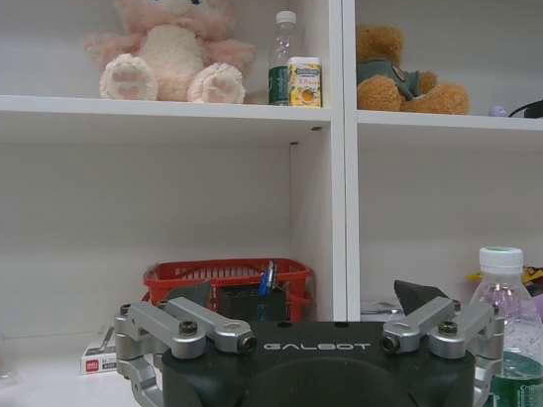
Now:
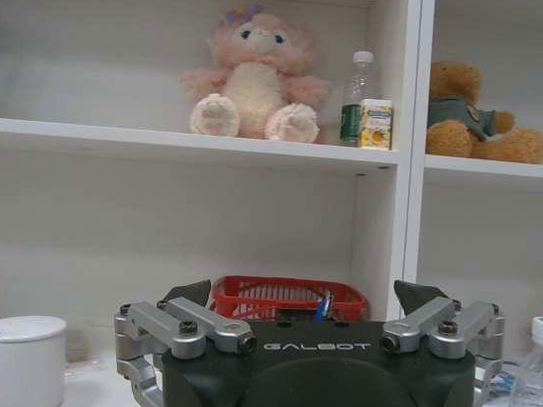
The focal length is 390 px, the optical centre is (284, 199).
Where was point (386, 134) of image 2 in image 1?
[316, 92]
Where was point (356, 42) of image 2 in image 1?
[277, 4]
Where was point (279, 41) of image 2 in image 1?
[196, 2]
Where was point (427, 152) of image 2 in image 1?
[359, 108]
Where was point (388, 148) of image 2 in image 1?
[320, 106]
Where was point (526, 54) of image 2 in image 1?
[441, 19]
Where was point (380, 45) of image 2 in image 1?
[301, 9]
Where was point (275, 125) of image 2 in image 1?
[198, 87]
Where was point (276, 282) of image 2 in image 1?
[216, 264]
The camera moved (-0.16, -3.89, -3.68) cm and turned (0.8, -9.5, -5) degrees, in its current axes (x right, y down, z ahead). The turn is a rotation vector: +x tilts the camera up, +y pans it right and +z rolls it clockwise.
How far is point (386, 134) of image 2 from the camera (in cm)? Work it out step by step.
Match in image 1: (316, 92)
Lens distortion: small
With the camera's turn undone = (316, 92) rotated by (-0.8, 9.5, 5) degrees = (392, 101)
Shift in y = 101 - 134 = -33 px
Pixels from centre = 101 - 199 = -98 px
Depth = (focal length * move down - pixels from centre * move ahead) / shift = (390 * (-3.89) - (-98) * (-3.68)) / (-33) = (-1517.1 - 360.64) / (-33) = -1877.74 / (-33) = 56.9 cm
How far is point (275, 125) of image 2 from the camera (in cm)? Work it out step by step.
Match in image 1: (198, 87)
Lens distortion: small
With the camera's turn undone = (198, 87) rotated by (-0.8, 9.5, 5) degrees = (274, 91)
Shift in y = 91 - 125 = -34 px
Pixels from centre = 91 - 199 = -108 px
Depth = (focal length * move down - pixels from centre * move ahead) / shift = (390 * (-3.89) - (-108) * (-3.68)) / (-34) = (-1517.1 - 397.44) / (-34) = -1914.54 / (-34) = 56.3 cm
